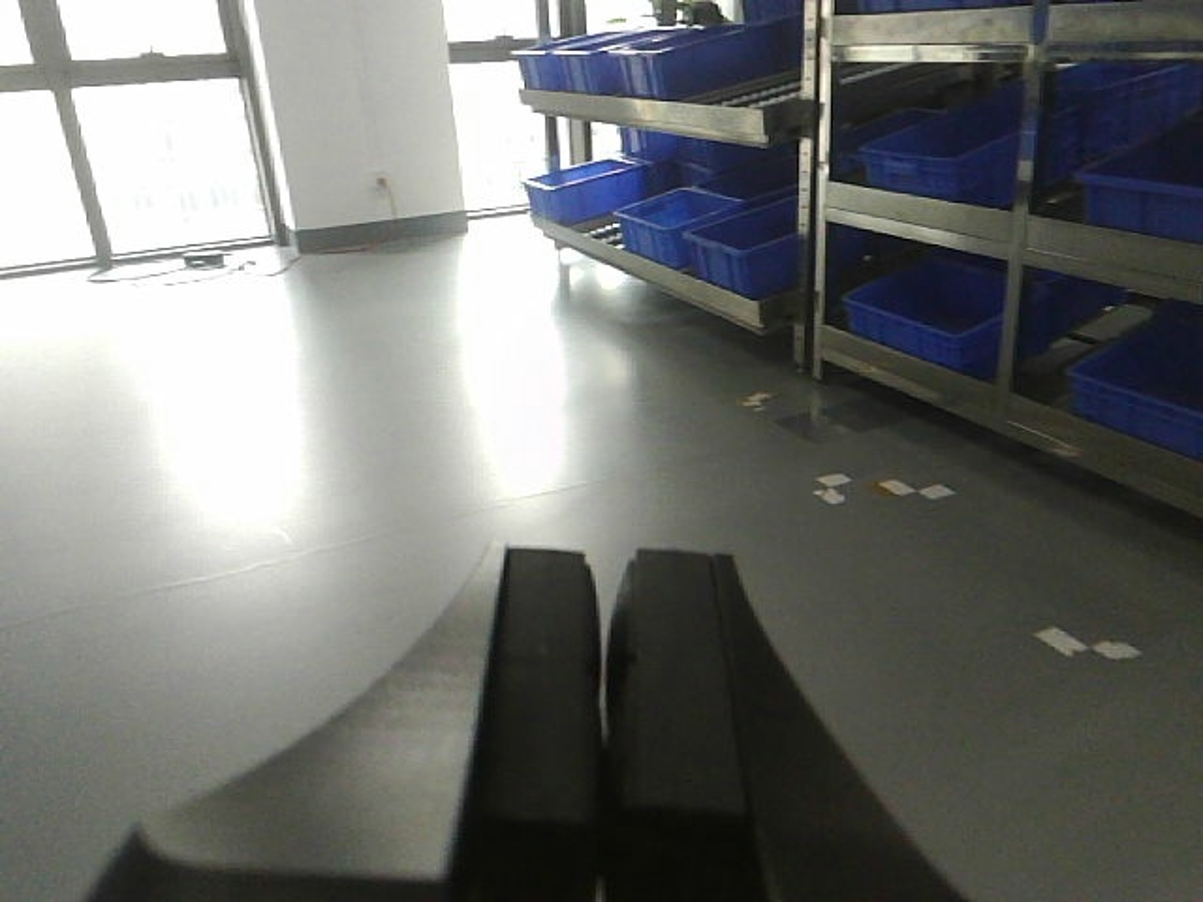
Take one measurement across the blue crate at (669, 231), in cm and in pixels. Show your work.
Actual size: about 36.7 cm
Edge pixels: (627, 247), (739, 207)
Apparent size = sqrt((739 - 627)^2 + (247 - 207)^2) = 119 px
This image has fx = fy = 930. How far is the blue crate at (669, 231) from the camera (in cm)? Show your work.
Depth = focal length * actual size / apparent size = 930 * 36.7 / 119 = 286.8 cm
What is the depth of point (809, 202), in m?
2.341
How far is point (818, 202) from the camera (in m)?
2.253
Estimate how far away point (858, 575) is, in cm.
175.9
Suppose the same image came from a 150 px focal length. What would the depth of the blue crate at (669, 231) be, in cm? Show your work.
Depth = focal length * actual size / apparent size = 150 * 36.7 / 119 = 46.3 cm
